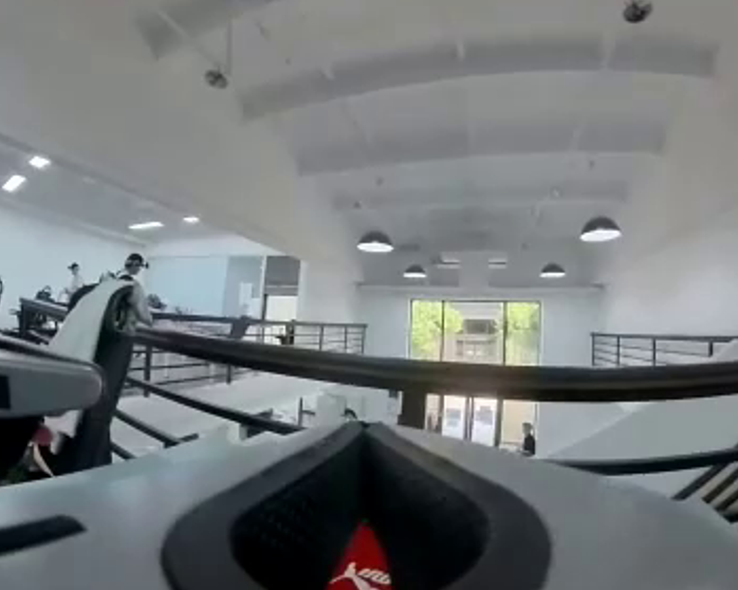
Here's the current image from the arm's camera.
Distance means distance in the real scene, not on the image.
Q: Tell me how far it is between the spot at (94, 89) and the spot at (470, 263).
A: 6.64m.
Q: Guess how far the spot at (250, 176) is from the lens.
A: 4.21m.
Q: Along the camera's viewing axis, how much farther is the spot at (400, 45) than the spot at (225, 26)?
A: 0.48m.
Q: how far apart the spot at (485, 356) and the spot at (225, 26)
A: 7.54m.
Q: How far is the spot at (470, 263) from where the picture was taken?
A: 6.54m.
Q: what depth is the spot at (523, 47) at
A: 2.43m.
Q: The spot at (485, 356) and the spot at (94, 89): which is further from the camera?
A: The spot at (485, 356).
